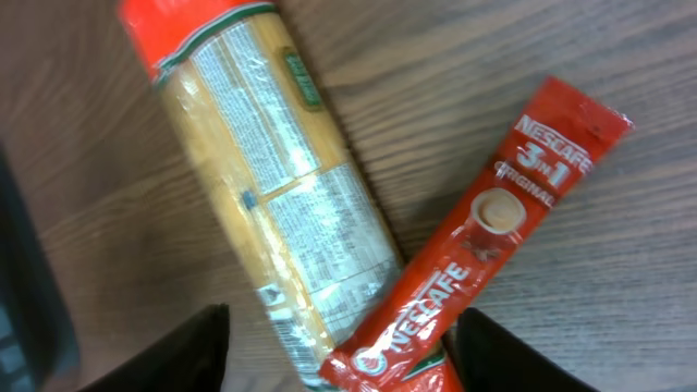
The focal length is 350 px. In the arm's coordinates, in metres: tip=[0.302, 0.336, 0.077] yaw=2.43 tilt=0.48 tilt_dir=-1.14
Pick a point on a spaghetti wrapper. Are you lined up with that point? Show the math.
Spaghetti wrapper: at (259, 136)
Where the gripper would land: (423, 229)
Offset right in the picture ≈ -0.071 m
Offset up in the picture ≈ 0.044 m
Picture right, in the arm's axes = (cos(yaw), sin(yaw)) = (cos(2.43), sin(2.43)) = (-0.757, 0.653)
Picture up, in the arm's axes = (-sin(yaw), cos(yaw)) = (-0.653, -0.757)
Move = offset right × picture right + offset up × picture up = -0.071 × (-0.757, 0.653) + 0.044 × (-0.653, -0.757) = (0.025, -0.080) m
New position = tip + move = (0.302, 0.336) + (0.025, -0.080) = (0.327, 0.256) m
Distance to move = √(0.025² + (-0.080)²) = 0.084 m
Lined up (within 0.02 m)? 0.084 ≥ 0.02, so no
